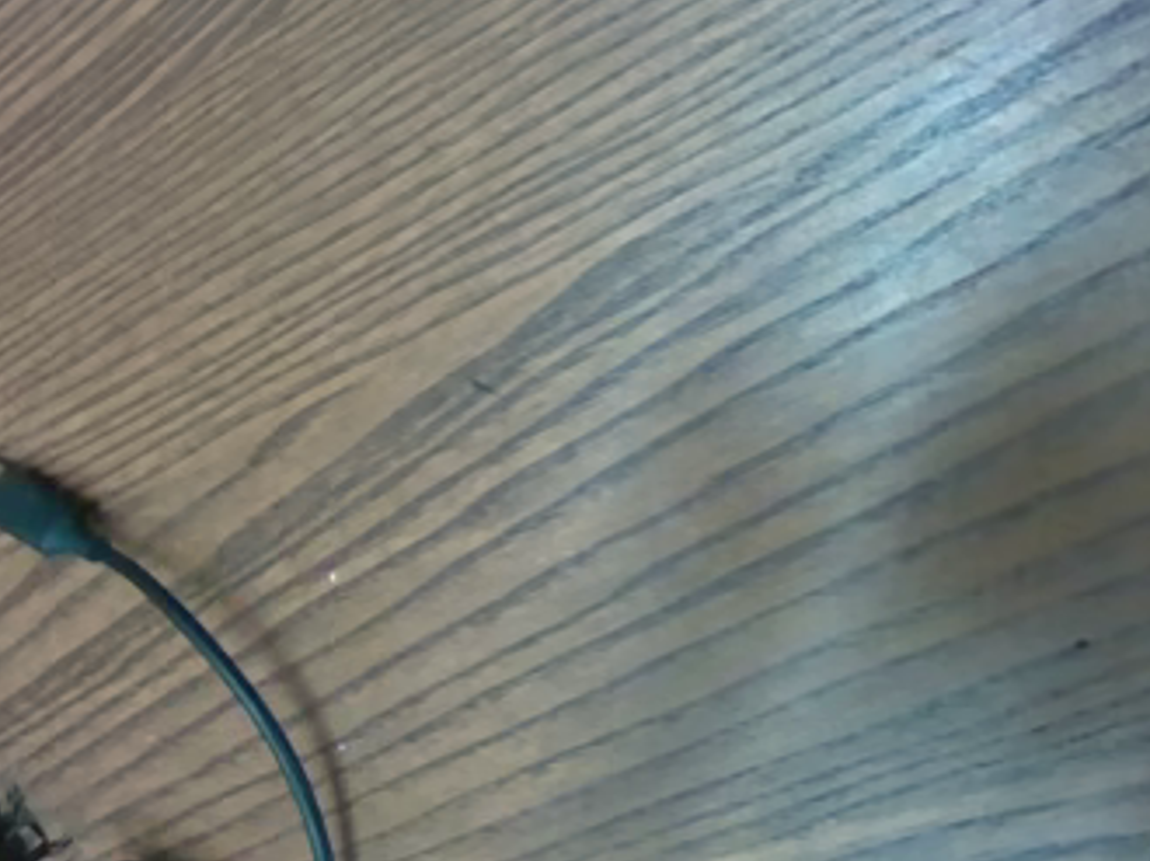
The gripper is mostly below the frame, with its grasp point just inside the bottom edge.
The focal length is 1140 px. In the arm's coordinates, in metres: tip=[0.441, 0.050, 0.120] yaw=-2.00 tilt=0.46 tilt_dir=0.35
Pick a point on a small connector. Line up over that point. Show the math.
Small connector: at (12, 496)
Going straight down, the gripper lands at: (825, 553)
Gap right in the image ≈ -0.196 m
Gap up in the image ≈ 0.000 m
Image right, in the arm's axes = (cos(yaw), sin(yaw)) = (cos(-2.00), sin(-2.00)) = (-0.416, -0.909)
Image up, in the arm's axes = (-sin(yaw), cos(yaw)) = (0.909, -0.416)
Move = gap right * image right + gap up * image up = -0.196 * (-0.416, -0.909) + 0.000 * (0.909, -0.416) = (0.082, 0.178) m
New position = tip + move = (0.441, 0.050) + (0.082, 0.178) = (0.523, 0.228) m
Length of the move = sqrt(0.082^2 + 0.178^2) = 0.196 m
Lined up before the move (within 0.02 m)? 0.196 >= 0.02, so no
